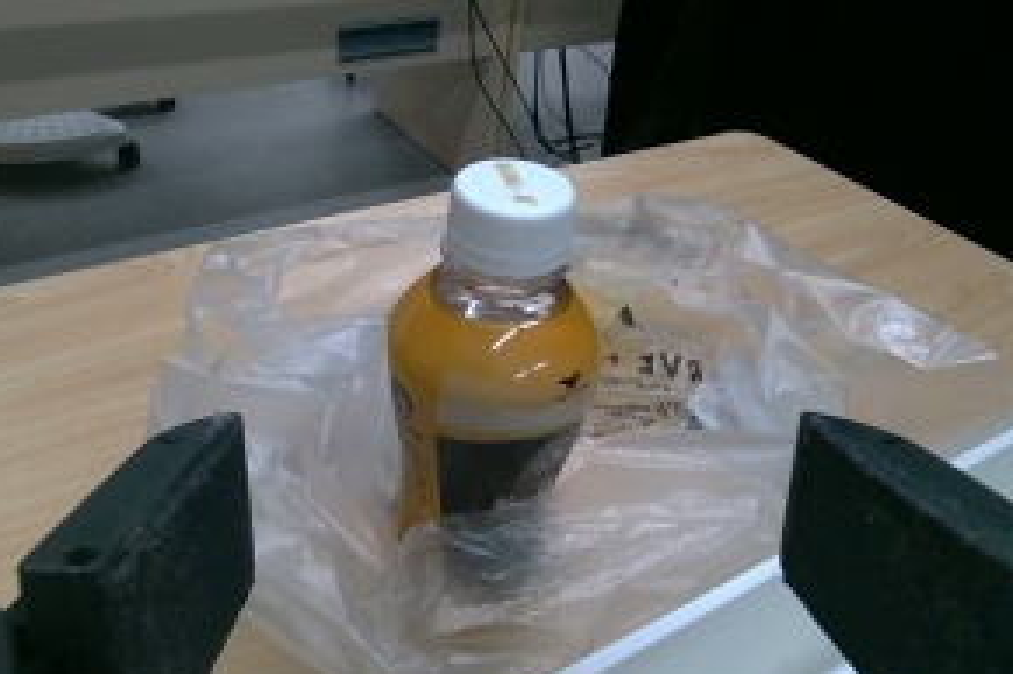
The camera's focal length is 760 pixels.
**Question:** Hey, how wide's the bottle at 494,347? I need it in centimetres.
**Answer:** 5.4 cm.

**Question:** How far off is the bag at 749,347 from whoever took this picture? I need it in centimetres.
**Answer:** 34.6 cm.

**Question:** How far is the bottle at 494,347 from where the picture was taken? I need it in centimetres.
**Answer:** 18.4 cm.

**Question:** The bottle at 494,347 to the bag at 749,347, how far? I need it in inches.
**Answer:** 8.2 in.

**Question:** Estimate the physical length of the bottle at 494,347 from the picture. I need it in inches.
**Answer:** 3.4 in.

